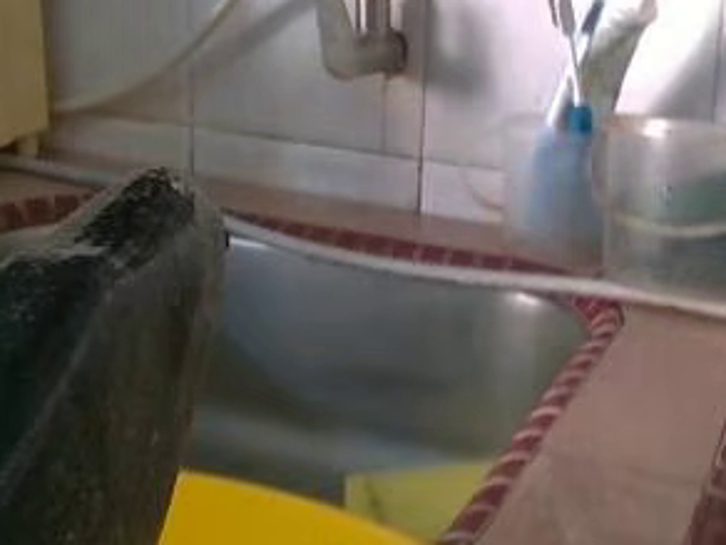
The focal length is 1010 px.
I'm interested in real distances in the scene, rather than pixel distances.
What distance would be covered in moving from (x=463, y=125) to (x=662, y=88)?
0.446 feet

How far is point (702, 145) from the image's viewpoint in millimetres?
475

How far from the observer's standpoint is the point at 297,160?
730 millimetres

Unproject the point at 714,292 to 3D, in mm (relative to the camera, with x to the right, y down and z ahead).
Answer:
(179, 10, 498)

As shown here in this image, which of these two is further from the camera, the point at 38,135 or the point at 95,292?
the point at 38,135

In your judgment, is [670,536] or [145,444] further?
[670,536]

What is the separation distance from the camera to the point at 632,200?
505 millimetres

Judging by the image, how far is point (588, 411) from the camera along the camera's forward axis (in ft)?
1.37

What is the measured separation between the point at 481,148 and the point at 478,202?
0.04 meters

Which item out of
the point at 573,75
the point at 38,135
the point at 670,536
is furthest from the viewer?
the point at 38,135

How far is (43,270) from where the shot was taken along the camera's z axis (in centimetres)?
7.6

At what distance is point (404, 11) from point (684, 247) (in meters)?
0.27

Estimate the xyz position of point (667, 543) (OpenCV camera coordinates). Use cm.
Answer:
(10.0, 8.8, 32.9)

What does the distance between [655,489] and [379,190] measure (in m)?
0.38

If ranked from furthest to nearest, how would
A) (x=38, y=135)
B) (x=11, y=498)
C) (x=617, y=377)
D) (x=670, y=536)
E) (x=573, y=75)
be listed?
(x=38, y=135), (x=573, y=75), (x=617, y=377), (x=670, y=536), (x=11, y=498)

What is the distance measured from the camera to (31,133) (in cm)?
78.4

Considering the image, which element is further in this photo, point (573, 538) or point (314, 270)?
point (314, 270)

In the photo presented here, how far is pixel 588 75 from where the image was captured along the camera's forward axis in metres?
0.54

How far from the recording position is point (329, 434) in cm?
66.1

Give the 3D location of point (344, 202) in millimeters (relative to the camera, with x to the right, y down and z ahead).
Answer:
(-12, -50, 705)

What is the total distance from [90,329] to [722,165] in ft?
1.48

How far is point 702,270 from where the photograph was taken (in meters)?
0.49

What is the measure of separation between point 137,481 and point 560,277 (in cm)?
48.6
